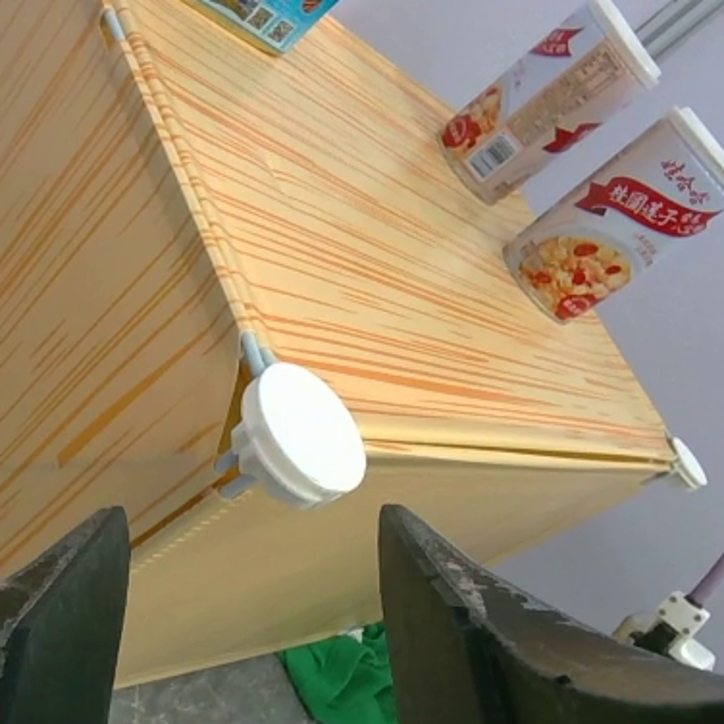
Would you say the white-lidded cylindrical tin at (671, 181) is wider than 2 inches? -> Yep.
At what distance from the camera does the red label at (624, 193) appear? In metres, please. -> 0.416 metres.
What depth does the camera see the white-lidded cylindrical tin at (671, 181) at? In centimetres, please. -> 40.2 centimetres.
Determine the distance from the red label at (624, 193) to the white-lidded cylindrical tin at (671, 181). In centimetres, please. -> 2.3 centimetres.
